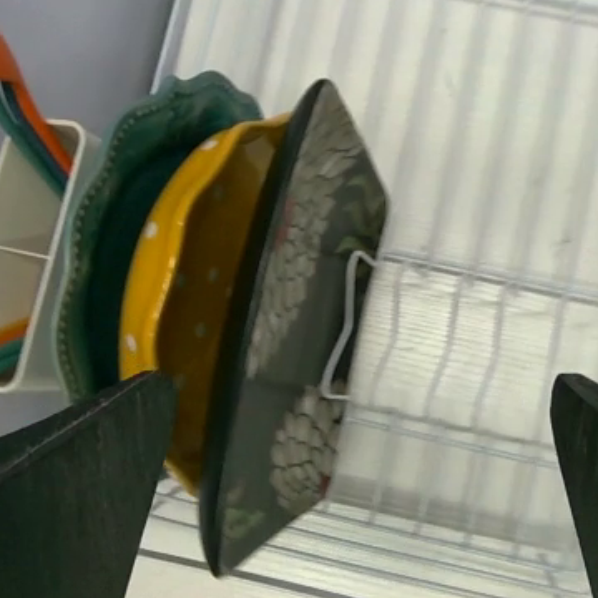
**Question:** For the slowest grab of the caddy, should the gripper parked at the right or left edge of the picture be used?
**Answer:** right

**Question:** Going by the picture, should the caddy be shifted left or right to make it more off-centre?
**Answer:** left

